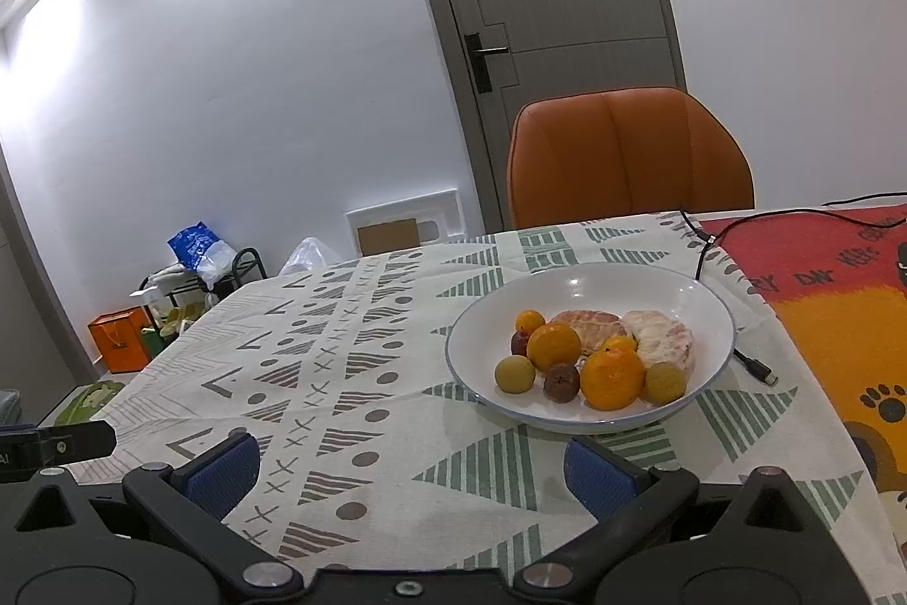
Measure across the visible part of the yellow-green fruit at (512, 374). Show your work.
Actual size ≈ 2.8 cm
Endpoints: (495, 374), (535, 374)
Size in the image = 535 − 495 = 40 px
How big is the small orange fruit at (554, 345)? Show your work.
Actual size ≈ 3.8 cm
Endpoints: (527, 353), (579, 339)
Size in the image = √((579 − 527)² + (353 − 339)²) = 54 px
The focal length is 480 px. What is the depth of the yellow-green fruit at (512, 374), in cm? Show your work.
Distance = focal length × actual size / size in the image = 480 × 2.8 / 40 = 33.6 cm
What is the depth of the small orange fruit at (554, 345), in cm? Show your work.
Distance = focal length × actual size / size in the image = 480 × 3.8 / 54 = 33.8 cm
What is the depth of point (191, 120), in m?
1.825
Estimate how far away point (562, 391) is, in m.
0.294
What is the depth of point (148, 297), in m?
2.020
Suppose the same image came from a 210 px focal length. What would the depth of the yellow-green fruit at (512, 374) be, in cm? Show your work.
Distance = focal length × actual size / size in the image = 210 × 2.8 / 40 = 14.7 cm
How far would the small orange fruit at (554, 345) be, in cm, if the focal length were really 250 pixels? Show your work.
Distance = focal length × actual size / size in the image = 250 × 3.8 / 54 = 17.6 cm
